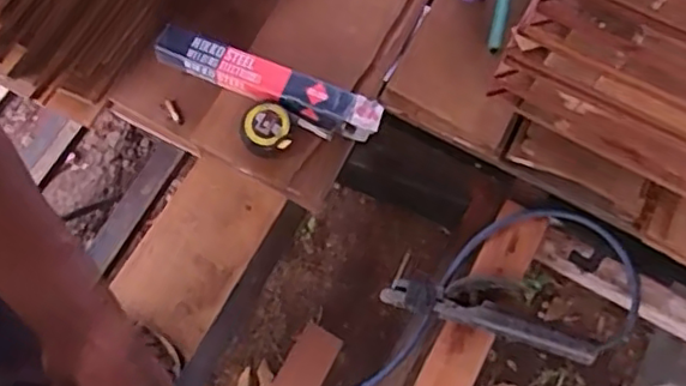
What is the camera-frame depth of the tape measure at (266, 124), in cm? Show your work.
Edges: (266, 101), (266, 155)
True size across the view ≈ 7.7 cm
Size in pixels = 155 - 101 = 54 px
Focal length ≈ 720 px
Depth = focal length * true size / size in pixels = 720 * 7.7 / 54 = 102.7 cm
